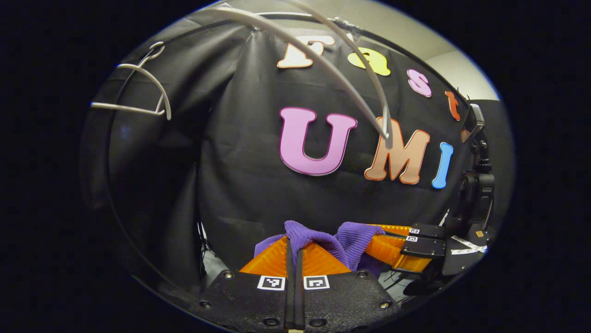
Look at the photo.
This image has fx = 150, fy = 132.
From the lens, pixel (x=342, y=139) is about 53.6 centimeters away.
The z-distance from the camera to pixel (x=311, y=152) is 55.8 centimeters.
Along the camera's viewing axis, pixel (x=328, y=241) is 12.9 centimeters out.
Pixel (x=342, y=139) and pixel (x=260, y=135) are 32.2 centimeters apart.
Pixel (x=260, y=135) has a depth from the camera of 55.6 centimeters.
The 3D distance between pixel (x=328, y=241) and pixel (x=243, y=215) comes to 51.6 centimeters.
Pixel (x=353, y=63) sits 48.1 centimeters from the camera.
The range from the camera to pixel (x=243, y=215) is 56.0 centimeters.
